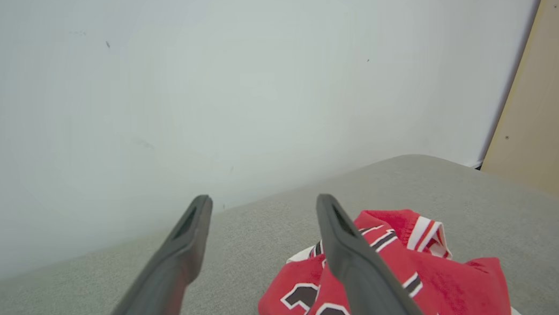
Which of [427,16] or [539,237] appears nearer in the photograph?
[539,237]

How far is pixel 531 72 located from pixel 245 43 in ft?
4.109

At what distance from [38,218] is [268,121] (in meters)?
0.468

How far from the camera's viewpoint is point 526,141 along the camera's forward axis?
46.76 inches

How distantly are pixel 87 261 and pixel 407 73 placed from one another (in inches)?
34.25

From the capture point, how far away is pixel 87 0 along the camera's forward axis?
37.3 cm

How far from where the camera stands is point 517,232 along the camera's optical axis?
0.374 metres

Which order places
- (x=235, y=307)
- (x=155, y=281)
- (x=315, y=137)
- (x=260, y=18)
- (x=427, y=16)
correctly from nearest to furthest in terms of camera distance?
(x=155, y=281)
(x=235, y=307)
(x=260, y=18)
(x=315, y=137)
(x=427, y=16)

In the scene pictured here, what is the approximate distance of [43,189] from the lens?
0.391 m

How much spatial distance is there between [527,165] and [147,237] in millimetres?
1547

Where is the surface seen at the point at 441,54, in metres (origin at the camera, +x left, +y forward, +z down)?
(-0.497, 0.865, -0.315)

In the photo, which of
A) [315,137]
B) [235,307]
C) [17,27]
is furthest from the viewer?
[315,137]

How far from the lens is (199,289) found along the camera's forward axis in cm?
24.9

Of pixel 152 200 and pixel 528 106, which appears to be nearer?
pixel 152 200

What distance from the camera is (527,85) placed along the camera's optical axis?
115.7cm

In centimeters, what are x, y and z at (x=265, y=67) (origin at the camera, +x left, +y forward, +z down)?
(3.0, 55.6, -18.4)

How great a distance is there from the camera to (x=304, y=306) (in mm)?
164

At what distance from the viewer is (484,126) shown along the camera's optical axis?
118.7 cm

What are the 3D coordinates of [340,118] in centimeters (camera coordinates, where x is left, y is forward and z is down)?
(-15.6, 70.9, -10.0)

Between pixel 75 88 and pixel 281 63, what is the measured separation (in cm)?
38.2

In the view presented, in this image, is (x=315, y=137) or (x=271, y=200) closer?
(x=271, y=200)

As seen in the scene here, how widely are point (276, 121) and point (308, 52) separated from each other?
0.537 feet

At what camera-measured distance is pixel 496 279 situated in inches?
7.90
